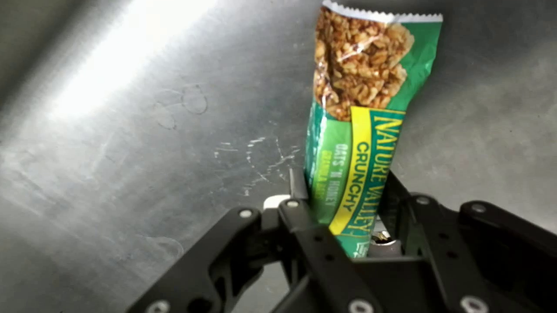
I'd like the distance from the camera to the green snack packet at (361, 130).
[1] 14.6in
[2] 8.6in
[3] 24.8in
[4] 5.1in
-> 4
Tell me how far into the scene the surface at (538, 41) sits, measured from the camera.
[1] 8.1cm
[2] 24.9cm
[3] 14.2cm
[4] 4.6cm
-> 3
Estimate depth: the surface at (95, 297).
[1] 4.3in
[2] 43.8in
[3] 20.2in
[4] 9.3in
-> 4
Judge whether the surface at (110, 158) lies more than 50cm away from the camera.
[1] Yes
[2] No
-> 2
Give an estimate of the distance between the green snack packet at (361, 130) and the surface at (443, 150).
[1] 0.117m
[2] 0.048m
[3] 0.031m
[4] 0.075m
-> 4
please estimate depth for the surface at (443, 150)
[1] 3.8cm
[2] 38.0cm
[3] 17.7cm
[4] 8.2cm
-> 3
